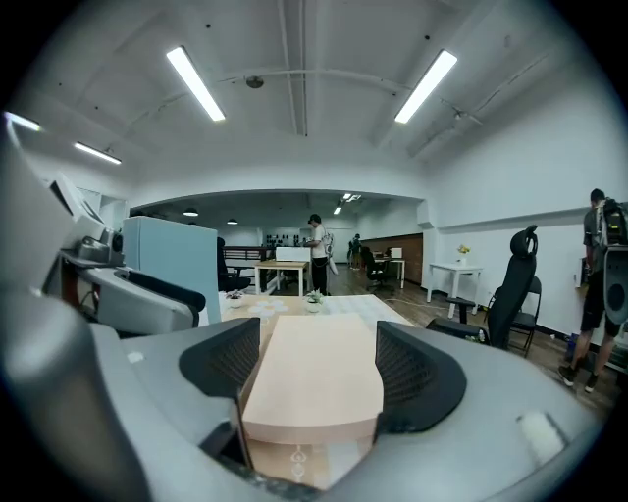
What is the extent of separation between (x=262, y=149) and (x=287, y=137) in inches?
22.71

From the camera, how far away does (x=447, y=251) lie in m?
2.37

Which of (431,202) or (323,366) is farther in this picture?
(431,202)

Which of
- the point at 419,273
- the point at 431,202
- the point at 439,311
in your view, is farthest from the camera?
the point at 419,273

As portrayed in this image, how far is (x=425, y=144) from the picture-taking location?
2.14 metres

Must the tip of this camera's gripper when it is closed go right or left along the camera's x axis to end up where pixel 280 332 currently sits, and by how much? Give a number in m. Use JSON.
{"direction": "left", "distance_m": 0.081}

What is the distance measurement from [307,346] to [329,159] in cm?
310.6

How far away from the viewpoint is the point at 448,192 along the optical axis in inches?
84.33

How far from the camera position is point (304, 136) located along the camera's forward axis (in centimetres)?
262.4

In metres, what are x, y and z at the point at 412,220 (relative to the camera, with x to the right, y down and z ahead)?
(2.490, -0.735, 3.437)

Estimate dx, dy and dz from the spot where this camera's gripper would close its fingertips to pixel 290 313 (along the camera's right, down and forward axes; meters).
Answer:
(-0.098, 0.212, 0.463)

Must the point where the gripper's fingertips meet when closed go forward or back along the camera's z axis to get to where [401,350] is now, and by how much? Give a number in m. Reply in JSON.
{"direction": "back", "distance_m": 0.047}

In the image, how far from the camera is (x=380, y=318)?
1.700ft

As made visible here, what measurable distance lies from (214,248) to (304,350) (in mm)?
347

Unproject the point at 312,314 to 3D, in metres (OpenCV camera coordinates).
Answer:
(-0.018, 0.267, 0.569)

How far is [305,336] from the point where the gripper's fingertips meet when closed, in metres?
0.26

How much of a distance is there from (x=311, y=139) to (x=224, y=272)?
299.0cm

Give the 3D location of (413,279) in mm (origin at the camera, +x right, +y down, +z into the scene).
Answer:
(2586, 848, 3516)

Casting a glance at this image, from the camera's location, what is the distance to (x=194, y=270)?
0.30m

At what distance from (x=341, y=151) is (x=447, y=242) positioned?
9.192 ft

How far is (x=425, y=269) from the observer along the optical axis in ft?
9.52

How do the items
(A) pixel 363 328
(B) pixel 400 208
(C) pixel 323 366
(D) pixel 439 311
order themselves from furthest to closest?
(B) pixel 400 208
(D) pixel 439 311
(A) pixel 363 328
(C) pixel 323 366

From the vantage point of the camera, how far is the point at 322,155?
2660mm

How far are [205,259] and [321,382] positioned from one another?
0.38 meters

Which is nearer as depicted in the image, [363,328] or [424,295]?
[363,328]

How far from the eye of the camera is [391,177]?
2.69 m

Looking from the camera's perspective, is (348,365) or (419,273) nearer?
(348,365)
